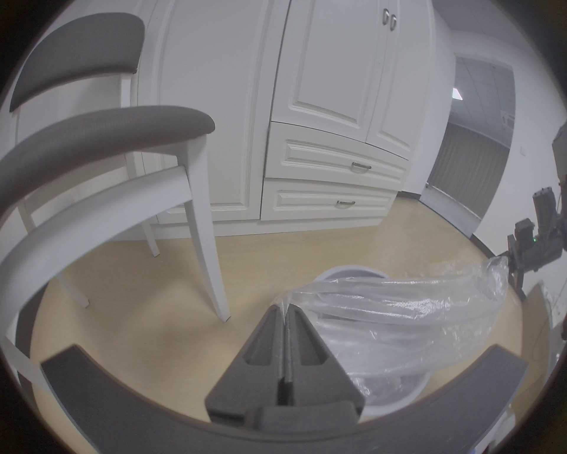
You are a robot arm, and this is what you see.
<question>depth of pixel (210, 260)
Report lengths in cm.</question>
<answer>Around 22.1 centimeters.</answer>
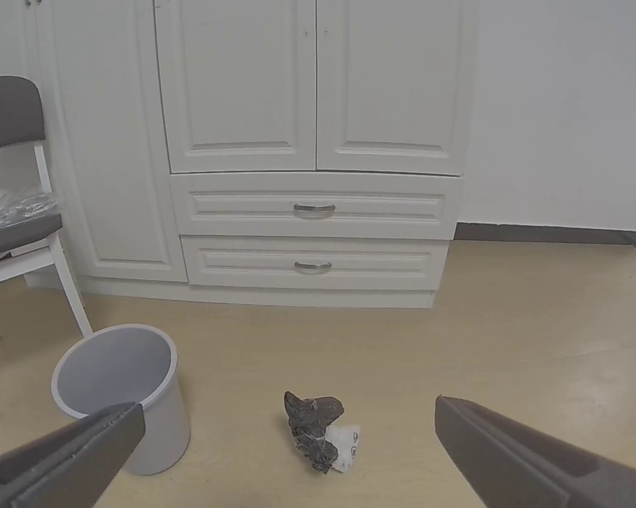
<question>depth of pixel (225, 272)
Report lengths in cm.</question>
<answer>Around 95.0 centimeters.</answer>
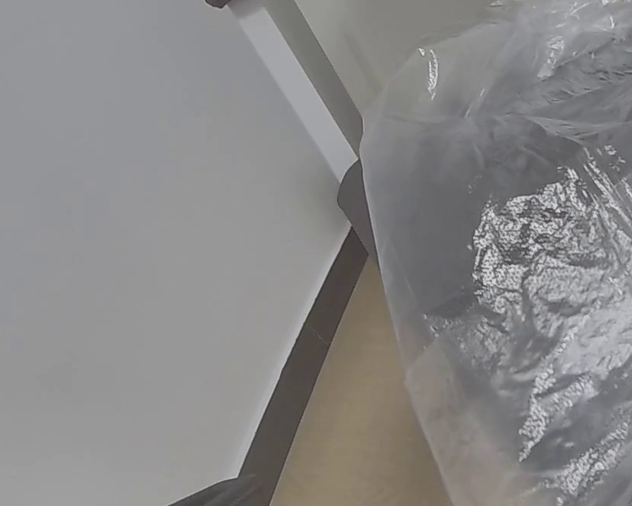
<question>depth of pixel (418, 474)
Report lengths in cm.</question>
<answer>Around 53.9 centimeters.</answer>
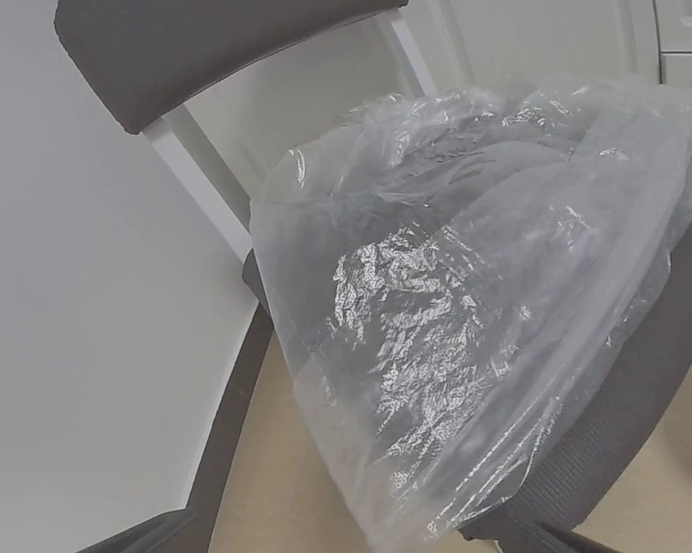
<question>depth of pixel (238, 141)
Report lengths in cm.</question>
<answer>Around 61.6 centimeters.</answer>
